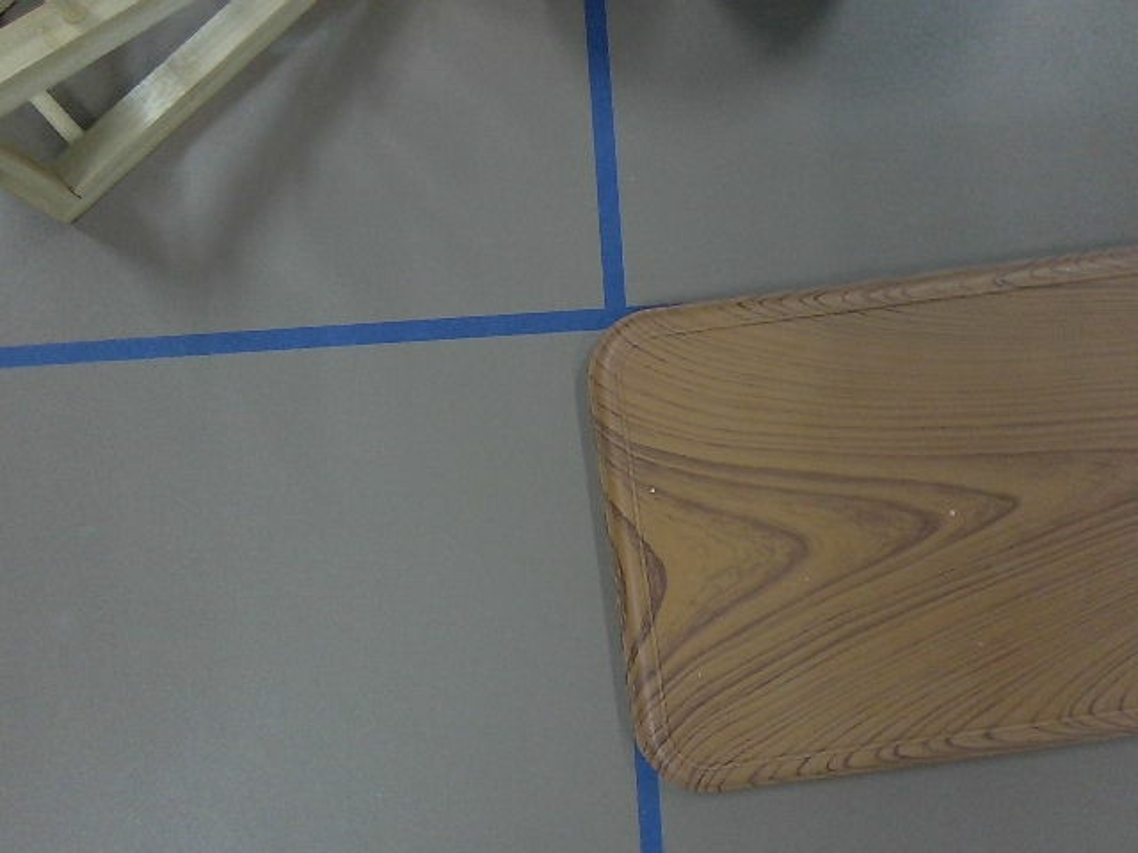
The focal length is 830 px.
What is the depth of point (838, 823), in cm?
37.2
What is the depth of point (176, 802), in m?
0.376
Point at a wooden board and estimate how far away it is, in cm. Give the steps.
Location: (872, 484)
Opposite edges: (859, 287), (920, 761)
Span in pixels = √((920 − 859)² + (761 − 287)²) = 478 px
Physical span ≈ 21.2 cm
Distance from the camera = focal length × physical span / span in pixels = 830 × 21.2 / 478 = 36.8 cm
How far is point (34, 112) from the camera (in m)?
0.393
